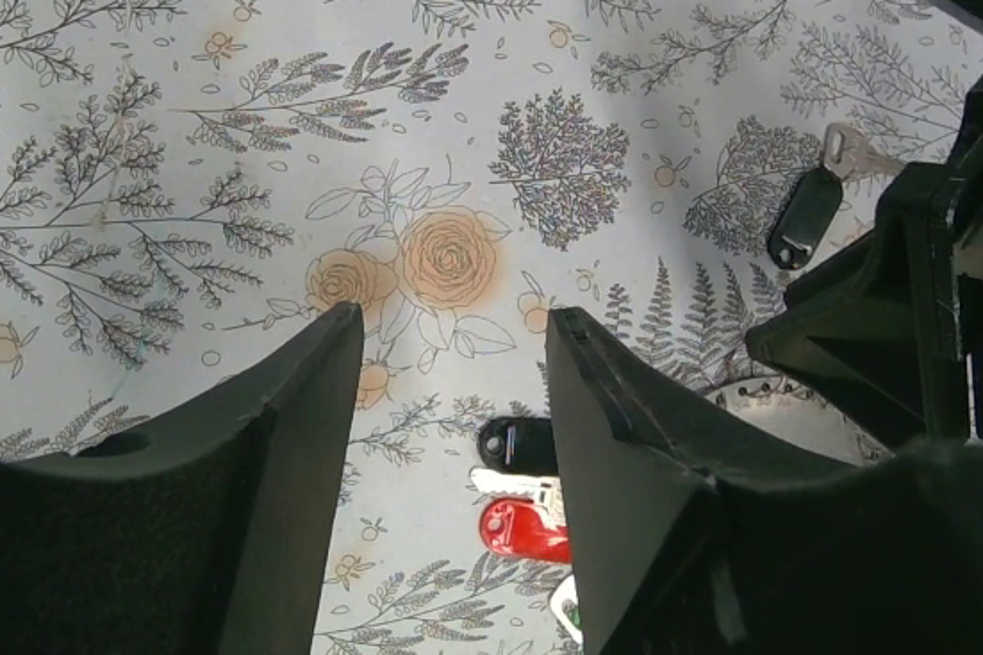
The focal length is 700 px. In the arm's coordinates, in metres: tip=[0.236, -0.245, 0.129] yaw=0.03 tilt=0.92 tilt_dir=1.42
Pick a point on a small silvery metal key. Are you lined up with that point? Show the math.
Small silvery metal key: at (541, 489)
Spot straight below the gripper: (382, 291)
Offset right in the picture ≈ 0.063 m
Offset up in the picture ≈ -0.079 m
Picture right, in the arm's axes = (cos(yaw), sin(yaw)) = (cos(0.03), sin(0.03)) = (1.000, 0.030)
Picture up, in the arm's axes = (-sin(yaw), cos(yaw)) = (-0.030, 1.000)
Move = offset right × picture right + offset up × picture up = 0.063 × (1.000, 0.030) + (-0.079) × (-0.030, 1.000) = (0.065, -0.077) m
Goal = tip + move = (0.236, -0.245) + (0.065, -0.077) = (0.301, -0.322) m
Distance to move = √(0.065² + (-0.077)²) = 0.101 m
Lined up (within 0.02 m)? 0.101 ≥ 0.02, so no
